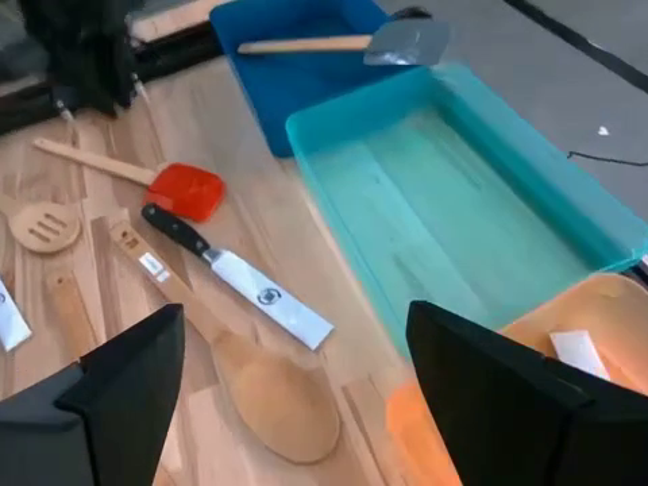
### To slip past the black-handled knife located at [159, 216] without contact, should the gripper travel along the right or left part of the frame?
right

### Relative to the black-handled knife located at [159, 216], which way, left or right in the camera view, is the gripper's sideways misalignment?
right

